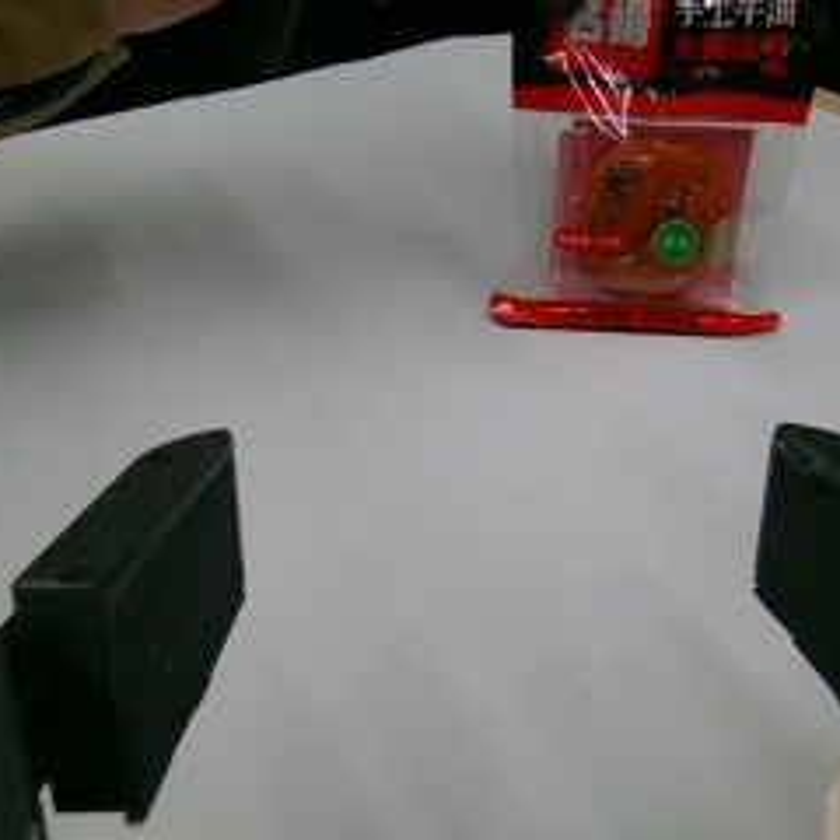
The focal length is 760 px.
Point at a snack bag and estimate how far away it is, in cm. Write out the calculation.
Location: (663, 82)
Edge pixels: (516, 149), (787, 174)
Apparent size = sqrt((787 - 516)^2 + (174 - 149)^2) = 272 px
Physical size: about 10.4 cm
Depth = focal length * physical size / apparent size = 760 * 10.4 / 272 = 29.1 cm
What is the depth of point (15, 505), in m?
0.257
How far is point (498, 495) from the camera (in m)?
0.249
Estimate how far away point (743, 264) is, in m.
0.312
